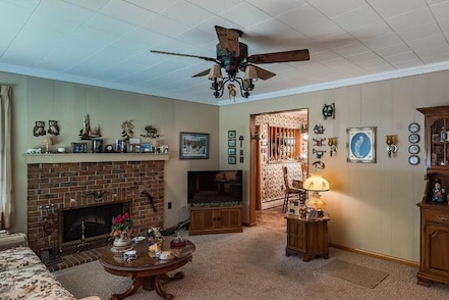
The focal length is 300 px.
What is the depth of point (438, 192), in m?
3.623
